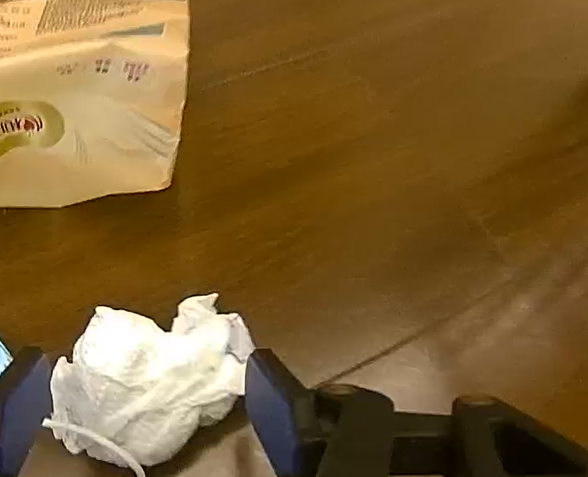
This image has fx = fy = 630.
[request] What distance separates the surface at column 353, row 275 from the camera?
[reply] Depth: 0.225 meters.
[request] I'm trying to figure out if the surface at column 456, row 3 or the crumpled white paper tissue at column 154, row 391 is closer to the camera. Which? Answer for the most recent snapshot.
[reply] The crumpled white paper tissue at column 154, row 391 is the nearer one.
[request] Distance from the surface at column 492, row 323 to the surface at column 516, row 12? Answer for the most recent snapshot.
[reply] They're about 0.198 meters apart.
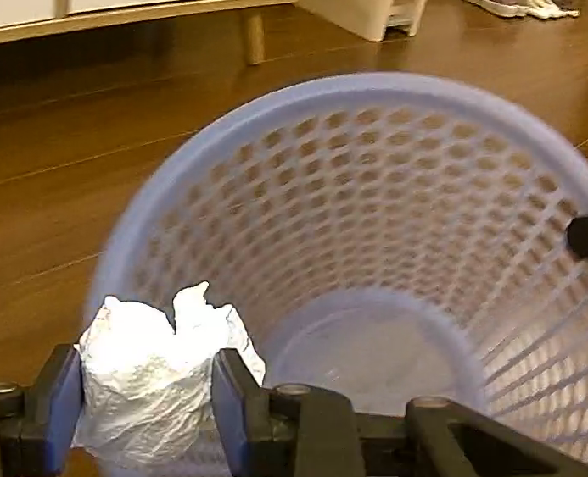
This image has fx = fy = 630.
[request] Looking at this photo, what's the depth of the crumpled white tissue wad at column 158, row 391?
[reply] Its depth is about 0.128 meters.
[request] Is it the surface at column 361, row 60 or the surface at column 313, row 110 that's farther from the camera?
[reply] The surface at column 361, row 60 is more distant.
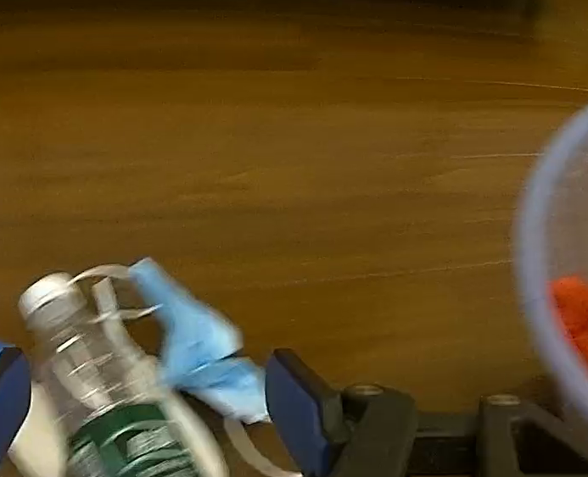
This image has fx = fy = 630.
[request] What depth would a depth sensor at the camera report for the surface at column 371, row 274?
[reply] Estimated at 0.466 meters.
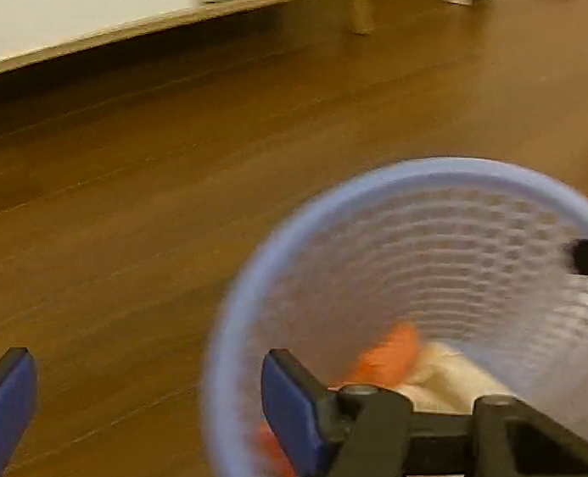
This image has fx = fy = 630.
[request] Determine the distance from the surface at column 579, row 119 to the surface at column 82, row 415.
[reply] Just about 0.836 meters.
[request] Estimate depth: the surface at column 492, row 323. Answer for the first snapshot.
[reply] Maybe 0.220 meters.
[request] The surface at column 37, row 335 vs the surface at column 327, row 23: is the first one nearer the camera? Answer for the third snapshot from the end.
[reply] yes
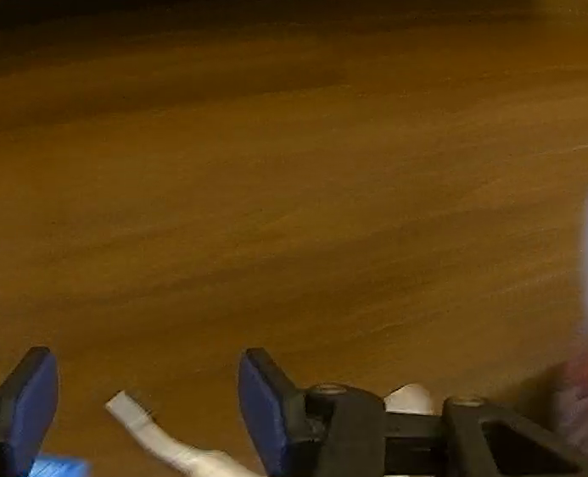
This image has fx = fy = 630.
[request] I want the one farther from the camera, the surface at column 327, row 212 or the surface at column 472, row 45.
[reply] That's the surface at column 472, row 45.
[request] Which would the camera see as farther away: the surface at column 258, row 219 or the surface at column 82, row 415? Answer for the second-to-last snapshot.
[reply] The surface at column 258, row 219 is more distant.
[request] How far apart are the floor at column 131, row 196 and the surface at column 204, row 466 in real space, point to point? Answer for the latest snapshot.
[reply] They're about 0.231 meters apart.
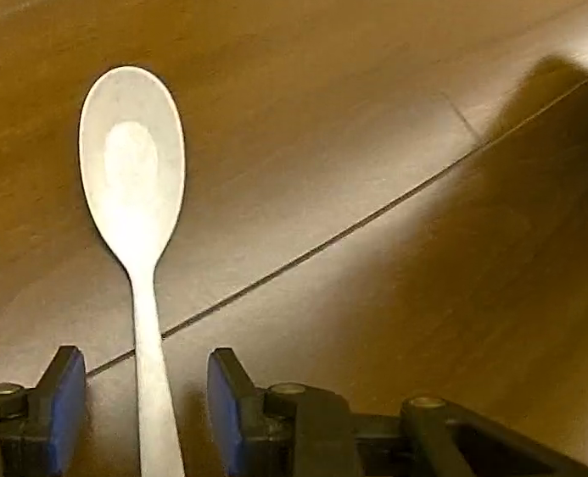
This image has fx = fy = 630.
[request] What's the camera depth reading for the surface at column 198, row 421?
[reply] Maybe 0.167 meters.
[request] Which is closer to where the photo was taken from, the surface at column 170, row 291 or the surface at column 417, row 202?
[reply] The surface at column 170, row 291 is nearer.
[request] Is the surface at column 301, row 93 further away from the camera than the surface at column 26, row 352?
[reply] yes
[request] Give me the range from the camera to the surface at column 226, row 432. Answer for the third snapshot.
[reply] About 0.348 meters from the camera.
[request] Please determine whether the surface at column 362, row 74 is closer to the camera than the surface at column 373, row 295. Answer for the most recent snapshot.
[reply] no
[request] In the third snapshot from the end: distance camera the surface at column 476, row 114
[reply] 0.860 meters from the camera.
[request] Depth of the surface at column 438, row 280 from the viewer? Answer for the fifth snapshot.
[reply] Somewhere near 0.494 meters.
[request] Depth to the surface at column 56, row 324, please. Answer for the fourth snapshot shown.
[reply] That's 0.500 meters.
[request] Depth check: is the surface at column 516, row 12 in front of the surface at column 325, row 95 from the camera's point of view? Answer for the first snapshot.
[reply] no
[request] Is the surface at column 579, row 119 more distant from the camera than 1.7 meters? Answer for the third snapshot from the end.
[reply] no
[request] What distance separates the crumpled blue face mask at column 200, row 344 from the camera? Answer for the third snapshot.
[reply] 0.360 meters.
